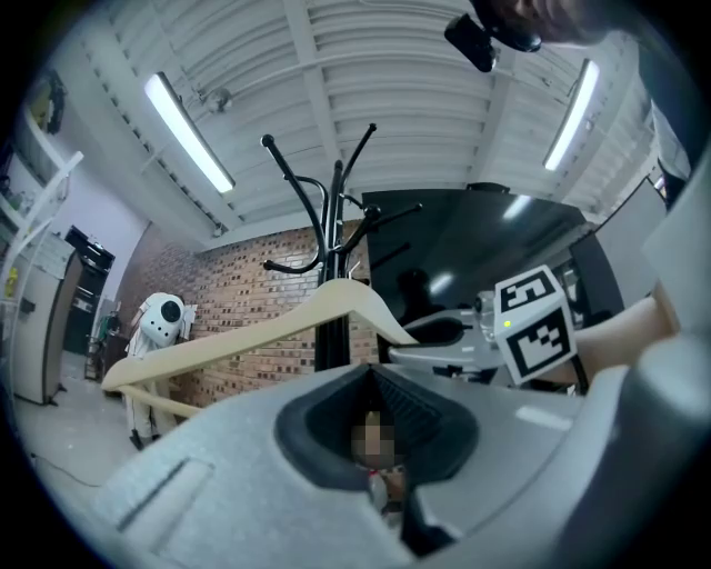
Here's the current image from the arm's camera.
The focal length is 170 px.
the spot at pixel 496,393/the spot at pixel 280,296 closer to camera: spot at pixel 496,393
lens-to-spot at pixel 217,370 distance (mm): 1031
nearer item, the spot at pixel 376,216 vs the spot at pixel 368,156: spot at pixel 376,216
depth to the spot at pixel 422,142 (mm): 1173
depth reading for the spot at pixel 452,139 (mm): 1112
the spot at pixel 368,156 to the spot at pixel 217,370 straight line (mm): 2263
